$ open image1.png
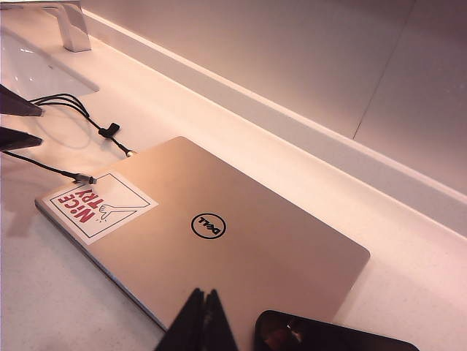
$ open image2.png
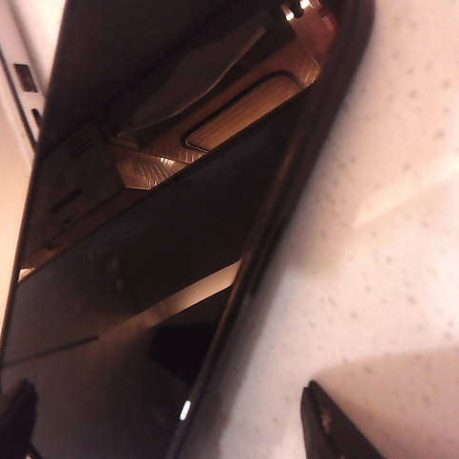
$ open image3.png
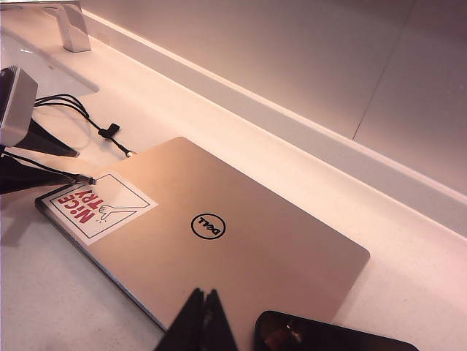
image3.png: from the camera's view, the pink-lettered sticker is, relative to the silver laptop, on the left.
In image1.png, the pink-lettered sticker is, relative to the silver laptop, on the left.
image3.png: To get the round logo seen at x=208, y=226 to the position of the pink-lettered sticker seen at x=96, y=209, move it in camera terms 123 mm left, 20 mm up and 10 mm back.
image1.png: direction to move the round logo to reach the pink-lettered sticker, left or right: left
